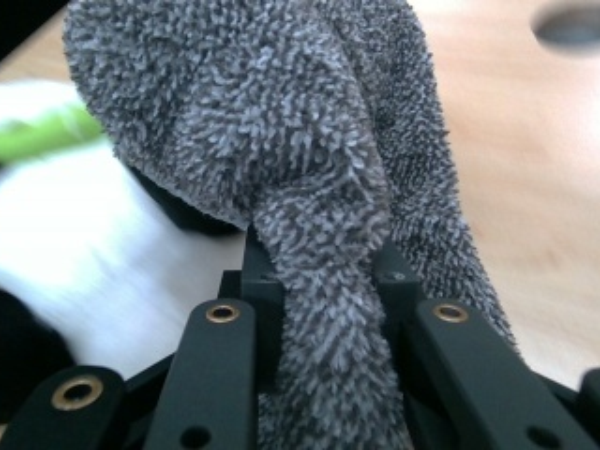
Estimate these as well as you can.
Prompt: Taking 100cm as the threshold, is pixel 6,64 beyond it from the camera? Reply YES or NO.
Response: NO

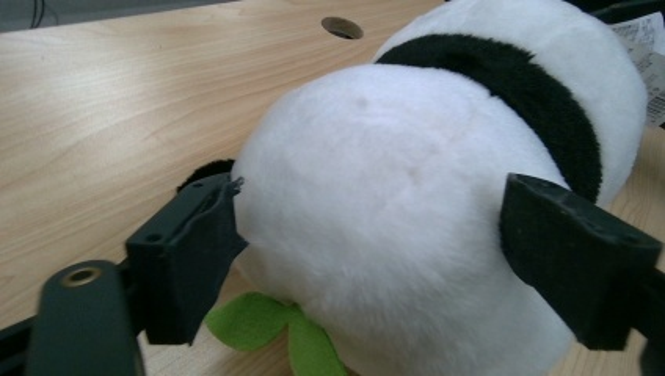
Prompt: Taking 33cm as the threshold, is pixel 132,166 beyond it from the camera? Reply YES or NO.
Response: NO

